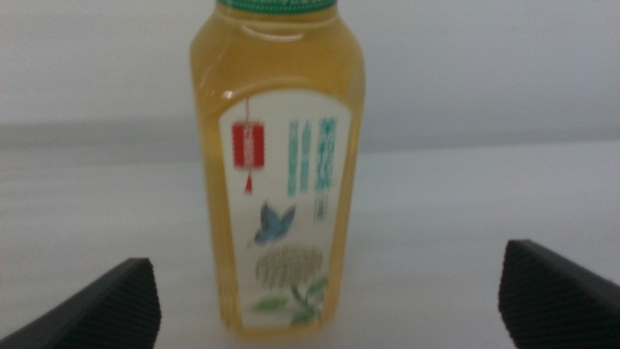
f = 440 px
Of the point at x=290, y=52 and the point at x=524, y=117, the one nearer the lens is the point at x=290, y=52.
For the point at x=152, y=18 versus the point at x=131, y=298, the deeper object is the point at x=152, y=18.
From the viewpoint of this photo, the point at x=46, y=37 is 0.31 meters away.
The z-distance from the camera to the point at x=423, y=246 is 0.28 meters.
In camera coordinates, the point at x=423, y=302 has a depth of 0.25 meters.
